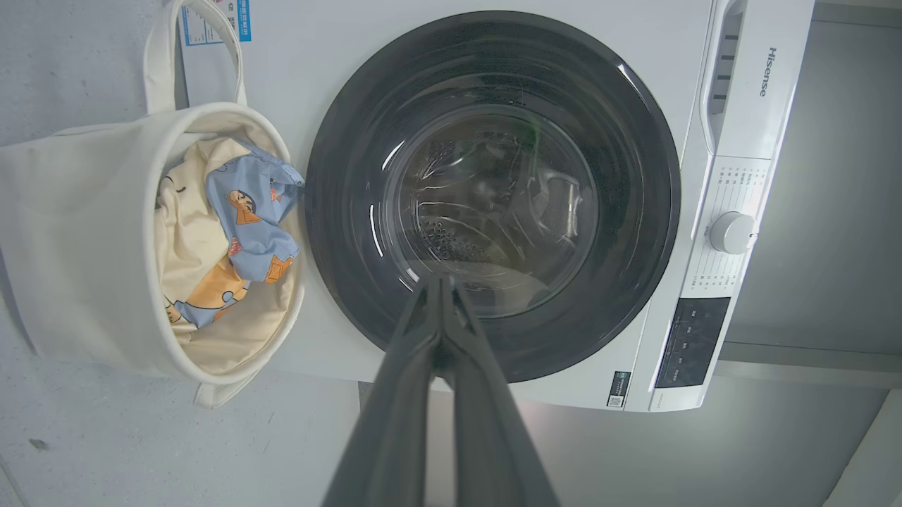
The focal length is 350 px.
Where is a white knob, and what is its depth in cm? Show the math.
Location: (731, 233)
Opposite edges: (711, 227), (751, 237)
Size in the image = √((751 - 711)² + (237 - 227)²) = 41 px
True size ≈ 5.1 cm
Distance from the camera = focal length · true size / size in the image = 350 · 5.1 / 41 = 43.5 cm
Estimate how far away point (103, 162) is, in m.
0.292
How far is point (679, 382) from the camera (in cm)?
54.3
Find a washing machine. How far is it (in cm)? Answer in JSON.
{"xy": [533, 139], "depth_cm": 47.3}
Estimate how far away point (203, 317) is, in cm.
38.0
